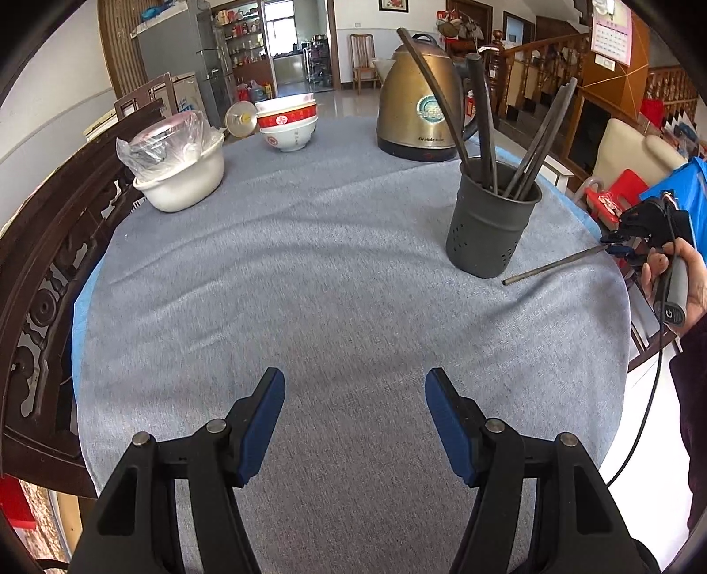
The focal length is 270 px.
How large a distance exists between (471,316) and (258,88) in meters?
4.242

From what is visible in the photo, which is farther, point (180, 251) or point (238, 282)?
point (180, 251)

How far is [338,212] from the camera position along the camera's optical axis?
331 mm

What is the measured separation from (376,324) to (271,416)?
0.155 m

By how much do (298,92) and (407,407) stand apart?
4.630 m

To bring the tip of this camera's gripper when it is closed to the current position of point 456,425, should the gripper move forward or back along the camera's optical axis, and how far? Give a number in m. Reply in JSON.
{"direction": "back", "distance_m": 0.054}

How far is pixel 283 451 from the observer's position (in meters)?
0.178

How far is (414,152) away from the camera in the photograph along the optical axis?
40.4 cm

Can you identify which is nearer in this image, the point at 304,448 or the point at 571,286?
the point at 304,448

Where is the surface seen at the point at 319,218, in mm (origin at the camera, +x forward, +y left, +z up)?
(325, 41, 106)

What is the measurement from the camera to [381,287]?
0.855ft

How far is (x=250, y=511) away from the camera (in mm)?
146

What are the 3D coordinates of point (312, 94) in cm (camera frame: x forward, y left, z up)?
(39.6, 7.7, 39.4)

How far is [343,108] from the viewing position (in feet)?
8.556

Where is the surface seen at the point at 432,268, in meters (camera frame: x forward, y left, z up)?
(0.271, -0.082, 0.037)

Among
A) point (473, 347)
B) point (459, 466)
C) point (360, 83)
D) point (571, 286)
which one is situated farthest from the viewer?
point (360, 83)

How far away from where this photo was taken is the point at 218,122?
200.0 centimetres

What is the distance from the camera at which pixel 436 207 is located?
0.332 meters

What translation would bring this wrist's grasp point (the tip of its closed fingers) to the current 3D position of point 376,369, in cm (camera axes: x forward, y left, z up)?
(8.3, -1.9, -1.8)

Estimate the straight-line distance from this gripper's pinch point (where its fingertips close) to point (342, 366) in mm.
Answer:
89

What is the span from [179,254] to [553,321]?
457mm

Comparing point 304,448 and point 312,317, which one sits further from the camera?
point 312,317

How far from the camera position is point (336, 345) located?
229mm

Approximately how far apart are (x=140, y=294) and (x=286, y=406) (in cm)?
25.9

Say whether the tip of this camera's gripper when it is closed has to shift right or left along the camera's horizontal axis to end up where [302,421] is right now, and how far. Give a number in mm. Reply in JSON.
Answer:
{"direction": "left", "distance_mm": 39}

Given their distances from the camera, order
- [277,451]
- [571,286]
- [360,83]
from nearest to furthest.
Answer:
[277,451]
[571,286]
[360,83]

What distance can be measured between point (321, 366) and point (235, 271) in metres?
0.152
